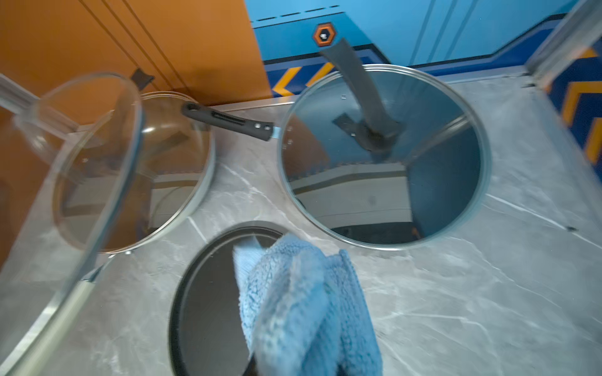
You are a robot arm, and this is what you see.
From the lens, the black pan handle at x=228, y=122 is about 378 millimeters away.
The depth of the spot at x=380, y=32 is 411 millimeters.
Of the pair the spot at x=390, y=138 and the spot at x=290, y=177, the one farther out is the spot at x=290, y=177.
